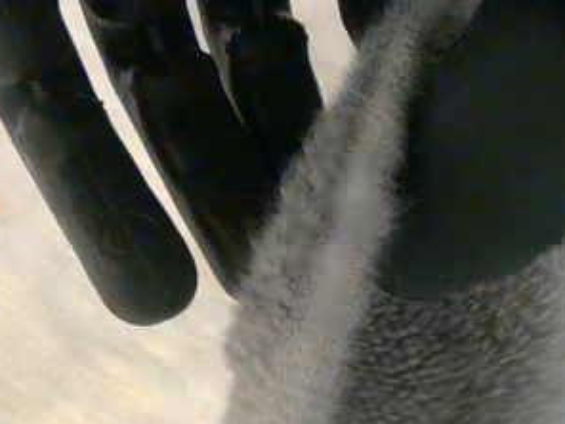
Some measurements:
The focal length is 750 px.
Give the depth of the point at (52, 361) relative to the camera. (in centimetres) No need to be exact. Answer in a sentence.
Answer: The point at (52, 361) has a depth from the camera of 61 centimeters.
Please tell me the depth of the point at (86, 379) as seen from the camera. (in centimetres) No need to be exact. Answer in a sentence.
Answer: In camera coordinates, the point at (86, 379) has a depth of 61 centimeters.
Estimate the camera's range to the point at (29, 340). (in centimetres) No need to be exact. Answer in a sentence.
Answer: In camera coordinates, the point at (29, 340) has a depth of 61 centimeters.
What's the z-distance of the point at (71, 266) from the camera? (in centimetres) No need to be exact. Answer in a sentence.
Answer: In camera coordinates, the point at (71, 266) has a depth of 62 centimeters.
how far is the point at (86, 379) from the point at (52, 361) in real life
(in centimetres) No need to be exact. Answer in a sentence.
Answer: The distance of the point at (52, 361) from the point at (86, 379) is about 3 centimeters.
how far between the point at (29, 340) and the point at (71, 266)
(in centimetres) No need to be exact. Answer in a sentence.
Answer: The actual distance between the point at (29, 340) and the point at (71, 266) is close to 7 centimeters.
